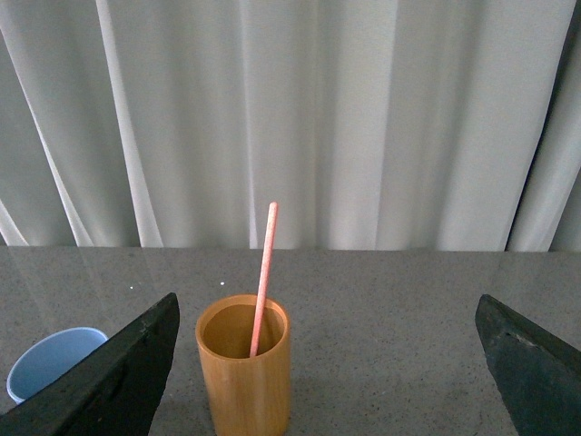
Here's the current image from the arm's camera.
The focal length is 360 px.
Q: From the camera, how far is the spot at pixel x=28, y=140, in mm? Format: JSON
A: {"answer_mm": 592}
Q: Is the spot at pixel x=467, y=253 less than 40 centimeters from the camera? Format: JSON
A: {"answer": false}
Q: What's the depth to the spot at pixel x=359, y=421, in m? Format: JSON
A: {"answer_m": 0.37}
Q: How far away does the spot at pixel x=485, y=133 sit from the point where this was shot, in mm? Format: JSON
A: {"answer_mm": 539}
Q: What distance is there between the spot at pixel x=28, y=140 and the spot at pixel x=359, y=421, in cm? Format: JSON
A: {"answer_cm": 65}
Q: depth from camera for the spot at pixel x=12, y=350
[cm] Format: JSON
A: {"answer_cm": 47}
